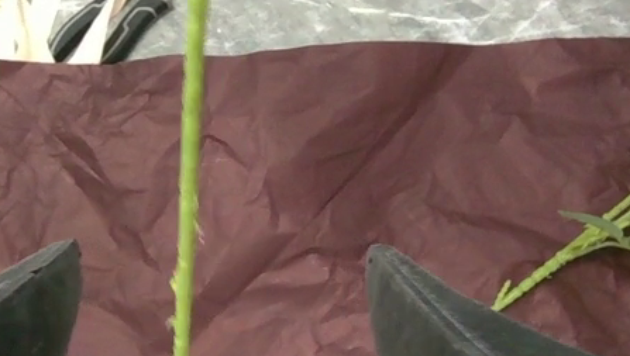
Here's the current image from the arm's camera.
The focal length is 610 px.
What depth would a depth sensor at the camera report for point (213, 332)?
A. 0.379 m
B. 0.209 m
A.
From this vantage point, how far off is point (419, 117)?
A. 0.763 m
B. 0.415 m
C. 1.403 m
B.
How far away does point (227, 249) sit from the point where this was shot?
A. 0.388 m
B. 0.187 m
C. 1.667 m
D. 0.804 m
A.
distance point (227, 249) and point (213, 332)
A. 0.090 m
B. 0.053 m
B.
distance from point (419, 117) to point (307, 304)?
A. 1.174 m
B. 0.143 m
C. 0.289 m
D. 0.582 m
B.
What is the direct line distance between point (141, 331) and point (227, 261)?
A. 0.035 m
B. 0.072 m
B.
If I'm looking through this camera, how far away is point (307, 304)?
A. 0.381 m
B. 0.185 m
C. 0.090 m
A.
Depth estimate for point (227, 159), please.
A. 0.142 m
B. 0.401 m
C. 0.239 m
B.
